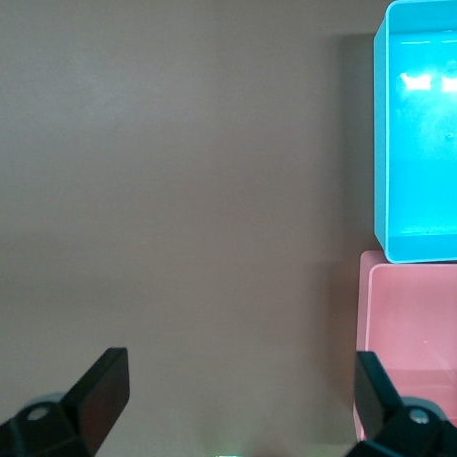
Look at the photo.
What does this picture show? A plain grey-brown surface with a bright blue bin and a pink bin along the right side, and two black gripper fingers at the bottom.
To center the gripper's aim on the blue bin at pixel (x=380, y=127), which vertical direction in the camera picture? Up from the camera's view.
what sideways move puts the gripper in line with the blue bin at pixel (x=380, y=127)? About 6.4 in right, I think.
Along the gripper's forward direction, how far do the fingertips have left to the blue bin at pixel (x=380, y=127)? That'd be 14.9 in.
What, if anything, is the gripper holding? Nothing
